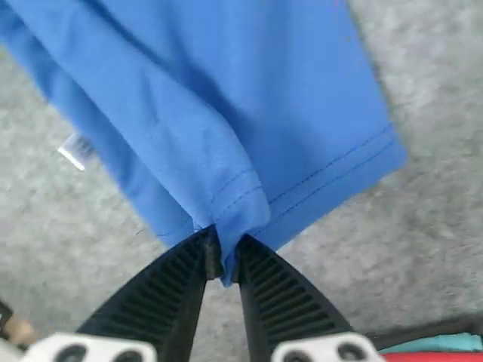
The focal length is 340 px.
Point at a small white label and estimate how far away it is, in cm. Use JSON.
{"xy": [72, 154], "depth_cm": 16.8}
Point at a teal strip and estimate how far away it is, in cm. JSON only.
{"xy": [445, 343], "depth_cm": 20.5}
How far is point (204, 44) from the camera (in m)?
0.147
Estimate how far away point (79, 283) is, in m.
0.212
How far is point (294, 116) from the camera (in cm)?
15.8
